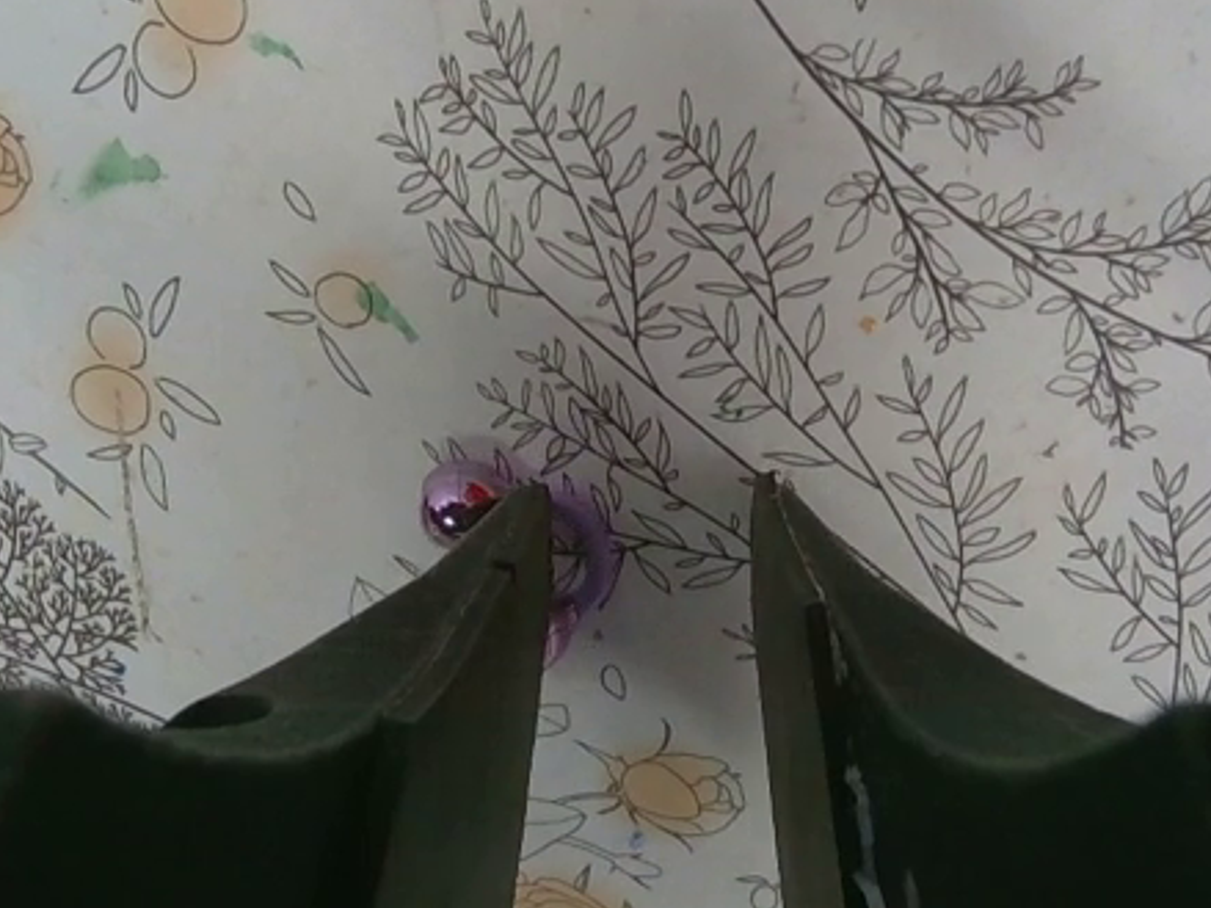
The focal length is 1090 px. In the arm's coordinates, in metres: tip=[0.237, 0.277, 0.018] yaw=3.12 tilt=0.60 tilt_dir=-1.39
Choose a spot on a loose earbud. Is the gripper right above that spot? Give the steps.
Loose earbud: pixel (459, 500)
Going straight down, the gripper lands at: (655, 496)
Offset right in the image ≈ -0.029 m
Offset up in the image ≈ -0.002 m
Image right, in the arm's axes = (cos(yaw), sin(yaw)) = (cos(3.12), sin(3.12)) = (-1.000, 0.022)
Image up, in the arm's axes = (-sin(yaw), cos(yaw)) = (-0.022, -1.000)
Move = offset right × image right + offset up × image up = -0.029 × (-1.000, 0.022) + (-0.002) × (-0.022, -1.000) = (0.029, 0.001) m
New position = tip + move = (0.237, 0.277) + (0.029, 0.001) = (0.266, 0.278) m
Length of the move = √(0.029² + 0.001²) = 0.029 m
Lined up (within 0.02 m)? 0.029 ≥ 0.02, so no
